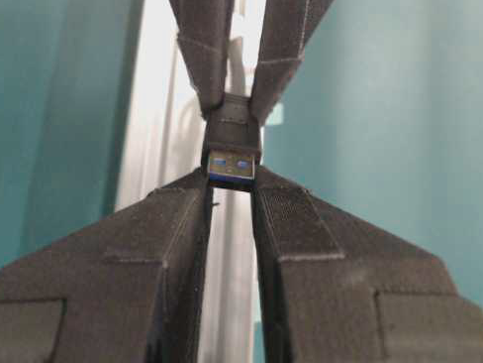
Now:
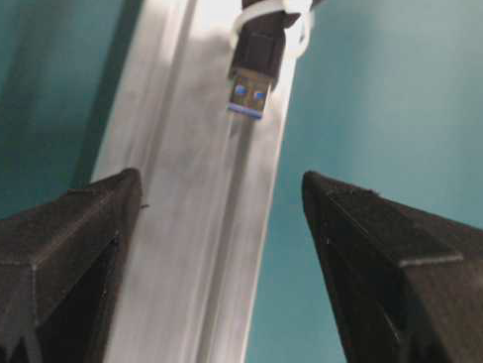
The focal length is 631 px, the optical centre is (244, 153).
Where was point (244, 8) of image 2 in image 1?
moved
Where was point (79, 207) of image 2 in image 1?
on the gripper
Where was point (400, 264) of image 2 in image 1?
on the gripper
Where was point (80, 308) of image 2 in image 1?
on the gripper
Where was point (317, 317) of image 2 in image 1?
out of view
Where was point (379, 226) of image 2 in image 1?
on the gripper
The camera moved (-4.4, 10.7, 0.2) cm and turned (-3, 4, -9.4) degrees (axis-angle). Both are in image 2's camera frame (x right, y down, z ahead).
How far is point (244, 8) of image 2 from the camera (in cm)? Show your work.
Match in image 1: it moved, so can't triangulate
Estimated depth ≈ 21.0 cm
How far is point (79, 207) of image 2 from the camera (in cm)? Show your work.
Match in image 1: it moves with the camera, so can't triangulate
Estimated depth ≈ 11.4 cm
